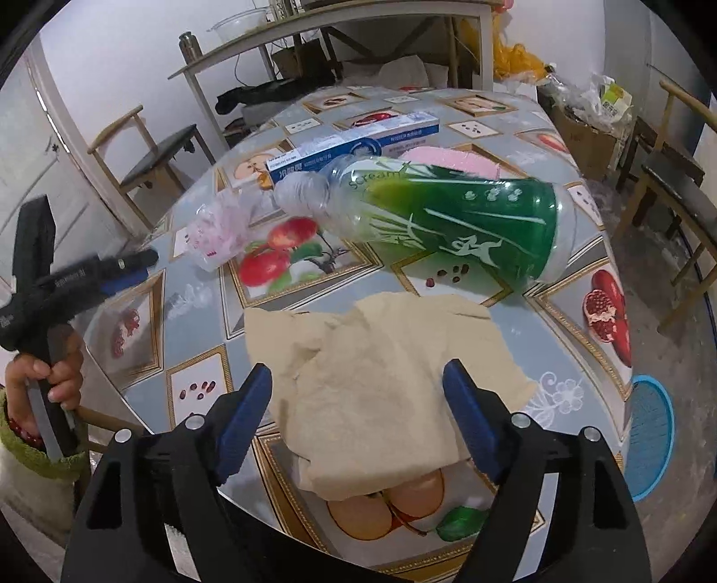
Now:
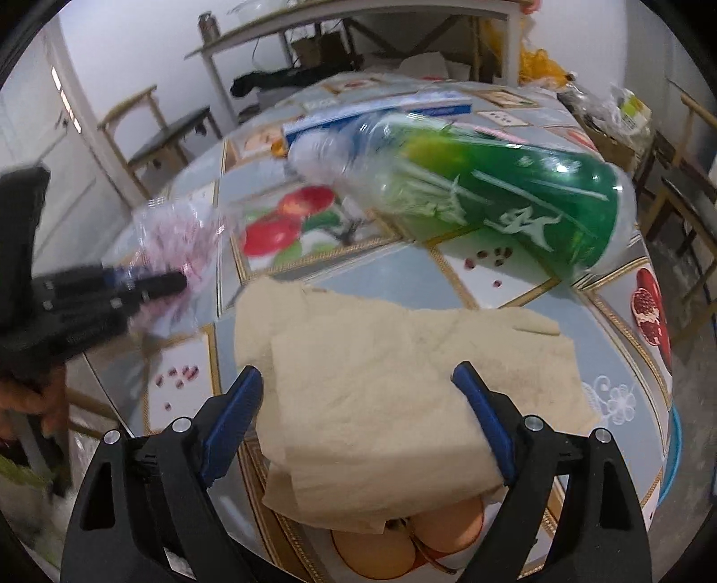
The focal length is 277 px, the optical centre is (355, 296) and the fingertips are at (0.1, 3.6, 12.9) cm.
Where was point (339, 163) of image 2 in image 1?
[317, 201]
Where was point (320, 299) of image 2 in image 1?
[307, 321]
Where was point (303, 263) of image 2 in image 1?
[293, 289]
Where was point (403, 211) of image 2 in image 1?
[373, 240]
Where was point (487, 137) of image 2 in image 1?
[441, 172]
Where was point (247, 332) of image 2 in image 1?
[253, 348]
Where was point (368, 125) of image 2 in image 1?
[337, 171]
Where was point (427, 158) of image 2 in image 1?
[387, 200]
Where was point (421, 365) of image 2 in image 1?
[395, 368]
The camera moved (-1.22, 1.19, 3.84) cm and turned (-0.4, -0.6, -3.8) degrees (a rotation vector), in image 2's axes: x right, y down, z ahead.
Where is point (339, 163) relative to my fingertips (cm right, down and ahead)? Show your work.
Same point in image 1: (317, 201)
Lens distortion: too large to triangulate
Estimated depth ≈ 16.6 cm
Right of the camera ≈ -1.0 cm
Down from the camera ≈ -8.7 cm
From the fingertips = (right, down, depth) − fingertips = (-1.0, -8.7, 16.6) − (0.1, 3.6, 12.9) = (-1.1, -12.3, 3.7) cm
Between the fingers? no
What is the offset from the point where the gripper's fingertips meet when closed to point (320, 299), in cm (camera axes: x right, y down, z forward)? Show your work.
Same point in image 1: (307, 321)
Lens distortion: small
With the camera's turn undone = (307, 321) rotated by (0.4, 0.6, 3.8) degrees = (309, 316)
Disparity in y = 316 − 299 = 17 px
Pixels from centre = 316 − 296 = 20 px
Depth = (focal length × move down − pixels from centre × move ahead) ÷ disparity = (277 × 1.19 − 20 × 3.84) ÷ 17 = (329.63 − 76.8) ÷ 17 = 252.83 ÷ 17 = 14.9 cm
Right of the camera = (x − centre x) × depth ÷ focal length = (320 − 355) × 14.9 ÷ 277 = -1.9 cm
Down from the camera = (y − centre y) × depth ÷ focal length = (299 − 296) × 14.9 ÷ 277 = 0.2 cm
From the fingertips = (right, down, depth) − fingertips = (-1.9, 0.2, 14.9) − (0.1, 3.6, 12.9) = (-2.0, -3.4, 2.0) cm
Between the fingers? no
